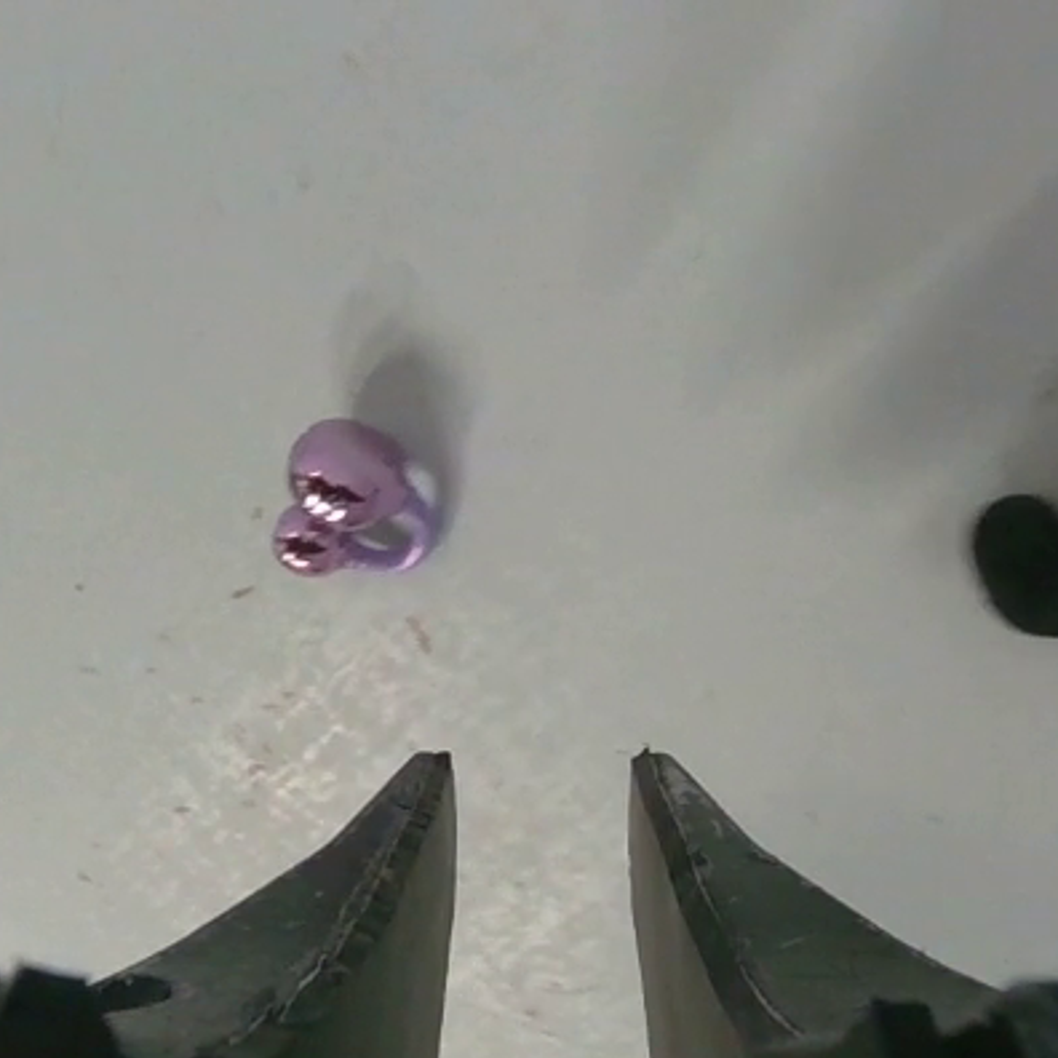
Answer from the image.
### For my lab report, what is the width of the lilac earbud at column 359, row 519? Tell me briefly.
Edge to edge, the lilac earbud at column 359, row 519 spans 2.1 centimetres.

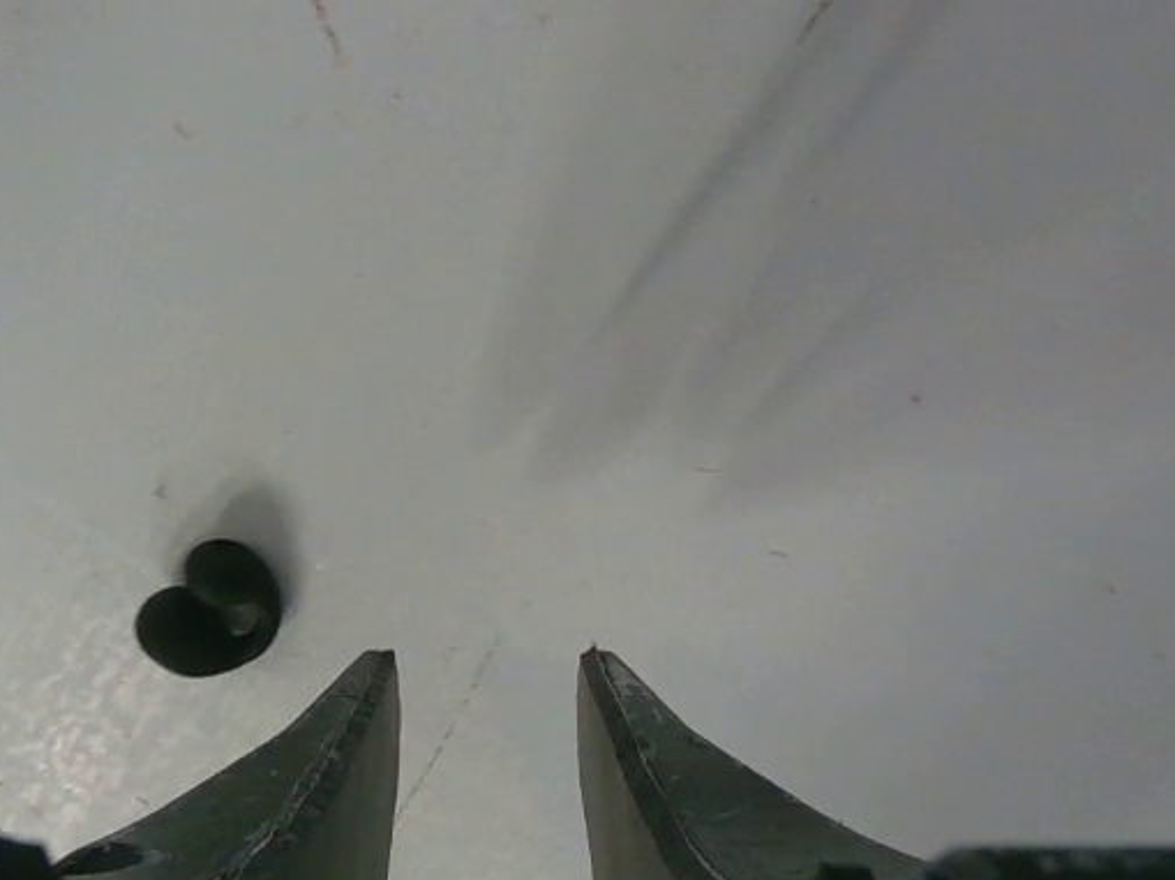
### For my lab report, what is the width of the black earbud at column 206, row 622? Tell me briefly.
Edge to edge, the black earbud at column 206, row 622 spans 1.8 centimetres.

